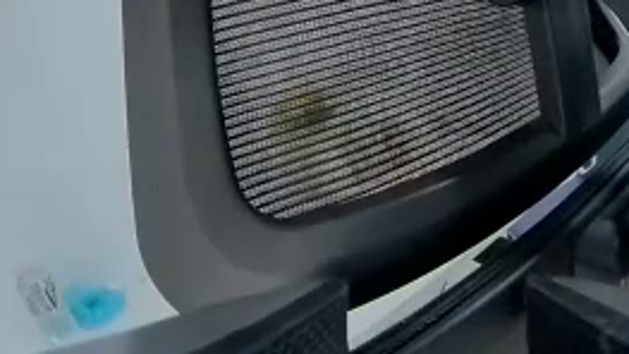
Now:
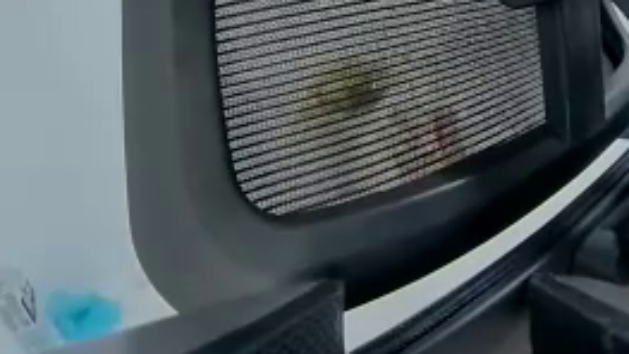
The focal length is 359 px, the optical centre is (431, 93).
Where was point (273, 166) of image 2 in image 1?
moved
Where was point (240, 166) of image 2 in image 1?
moved
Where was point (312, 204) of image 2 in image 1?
moved
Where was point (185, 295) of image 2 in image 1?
on the gripper
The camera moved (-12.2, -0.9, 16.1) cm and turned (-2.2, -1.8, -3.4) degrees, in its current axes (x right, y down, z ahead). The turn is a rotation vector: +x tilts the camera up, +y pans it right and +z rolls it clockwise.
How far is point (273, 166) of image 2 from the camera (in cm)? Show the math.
Same point in image 1: it moved, so can't triangulate
Estimated depth ≈ 9.3 cm
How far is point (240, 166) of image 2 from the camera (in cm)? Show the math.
Same point in image 1: it moved, so can't triangulate
Estimated depth ≈ 8.9 cm
